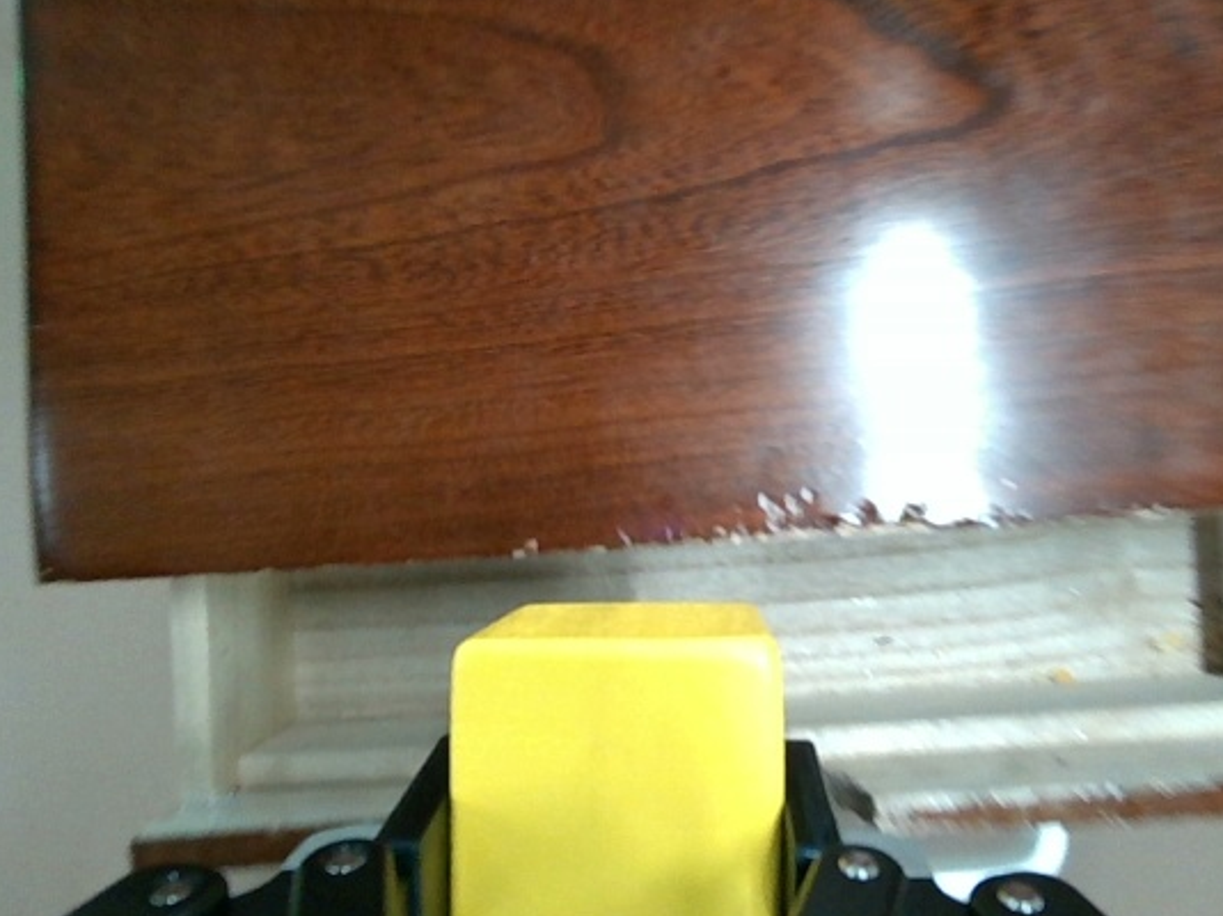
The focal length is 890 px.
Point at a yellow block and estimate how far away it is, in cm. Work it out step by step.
Position in the image: (617, 727)
Opposite edges: (452, 788), (782, 788)
Size in pixels = 782 - 452 = 330 px
Physical size ≈ 4.9 cm
Depth = focal length · physical size / size in pixels = 890 · 4.9 / 330 = 13.2 cm
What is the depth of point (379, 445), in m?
0.201
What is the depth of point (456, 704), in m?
0.133
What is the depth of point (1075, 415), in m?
0.202
